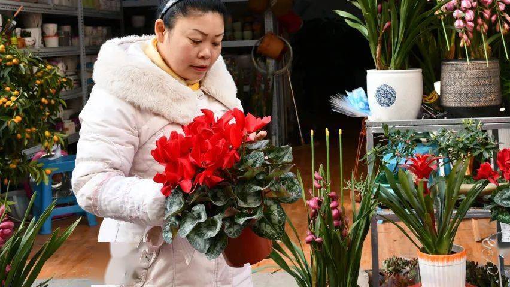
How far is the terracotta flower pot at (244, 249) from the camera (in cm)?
127.2
